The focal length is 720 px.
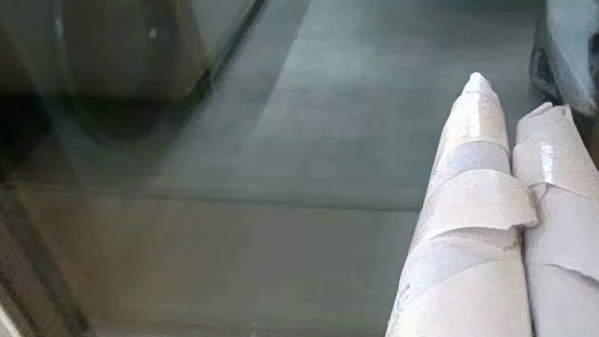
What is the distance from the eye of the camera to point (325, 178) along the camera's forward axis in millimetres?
988

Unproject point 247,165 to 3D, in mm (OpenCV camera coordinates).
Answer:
(-65, -2, 1008)

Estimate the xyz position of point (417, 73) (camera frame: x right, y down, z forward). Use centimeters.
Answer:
(13.8, -10.8, 82.7)

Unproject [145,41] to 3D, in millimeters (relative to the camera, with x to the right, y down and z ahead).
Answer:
(-176, -148, 906)

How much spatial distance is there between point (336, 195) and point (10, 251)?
0.528 metres

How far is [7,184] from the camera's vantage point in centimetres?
113.6

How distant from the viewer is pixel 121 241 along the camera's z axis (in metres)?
1.187

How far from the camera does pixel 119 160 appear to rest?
3.476 ft

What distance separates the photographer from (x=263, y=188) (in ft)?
3.383

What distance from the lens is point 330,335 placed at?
125.0cm

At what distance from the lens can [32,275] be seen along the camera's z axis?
123.0 centimetres

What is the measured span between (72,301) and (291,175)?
534mm

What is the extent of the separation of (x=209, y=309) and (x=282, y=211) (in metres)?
0.307

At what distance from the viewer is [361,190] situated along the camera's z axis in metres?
0.988

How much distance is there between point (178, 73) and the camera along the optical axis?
0.928 meters

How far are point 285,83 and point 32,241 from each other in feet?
1.782

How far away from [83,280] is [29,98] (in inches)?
14.95

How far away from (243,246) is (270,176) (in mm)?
168
